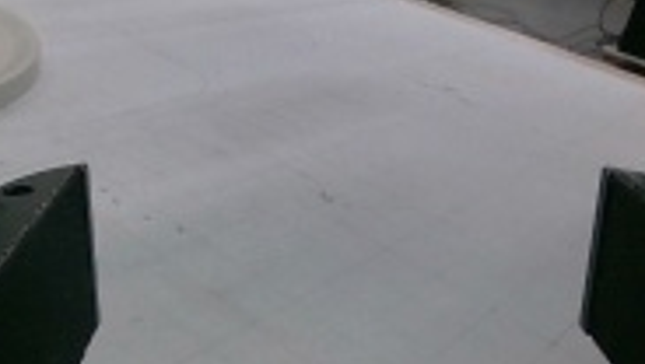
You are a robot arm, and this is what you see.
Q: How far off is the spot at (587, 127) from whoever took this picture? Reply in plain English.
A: Approximately 0.516 m.
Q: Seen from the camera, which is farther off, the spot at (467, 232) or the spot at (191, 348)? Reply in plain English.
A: The spot at (467, 232) lies farther out.
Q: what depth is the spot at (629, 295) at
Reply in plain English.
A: 0.104 m or so.
